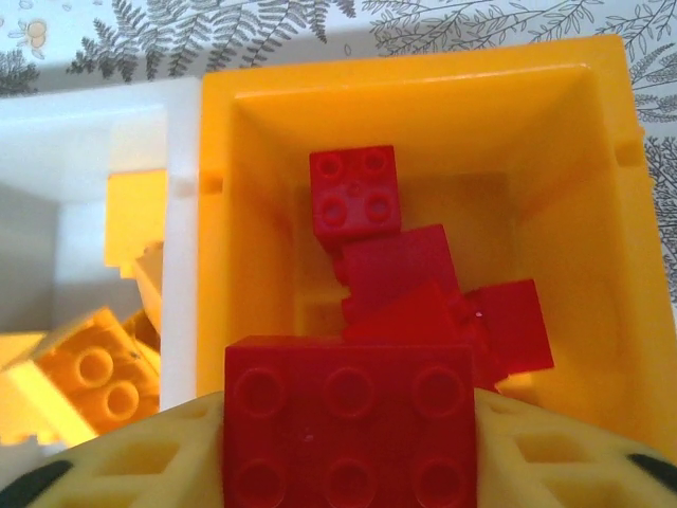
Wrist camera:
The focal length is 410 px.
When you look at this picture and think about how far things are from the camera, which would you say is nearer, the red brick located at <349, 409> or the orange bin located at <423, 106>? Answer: the red brick
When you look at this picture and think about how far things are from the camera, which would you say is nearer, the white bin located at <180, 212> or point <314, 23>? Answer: the white bin located at <180, 212>
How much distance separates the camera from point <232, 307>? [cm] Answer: 11.2 cm
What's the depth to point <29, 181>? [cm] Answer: 17.2 cm
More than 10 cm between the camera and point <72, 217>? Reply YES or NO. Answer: YES
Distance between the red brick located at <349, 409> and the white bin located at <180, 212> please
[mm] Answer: 77 mm
